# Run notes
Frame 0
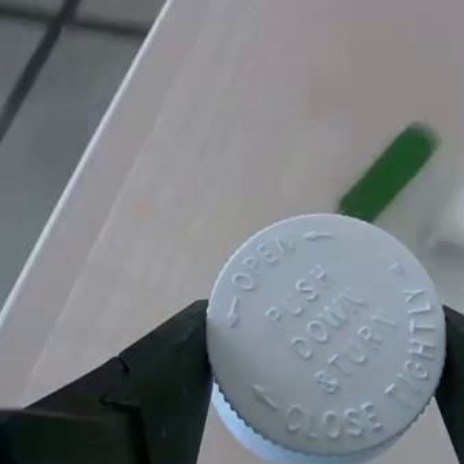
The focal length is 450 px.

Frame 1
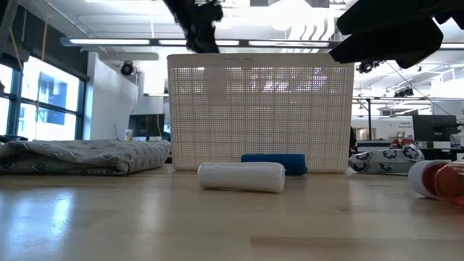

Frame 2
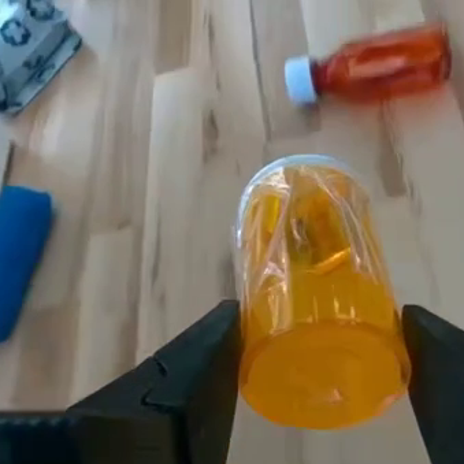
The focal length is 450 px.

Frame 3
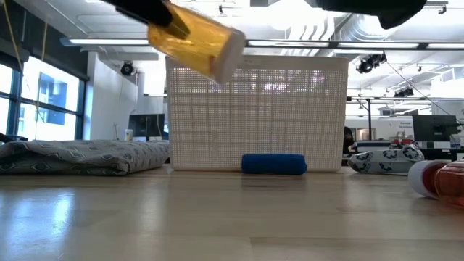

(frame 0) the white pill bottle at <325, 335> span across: 51 mm
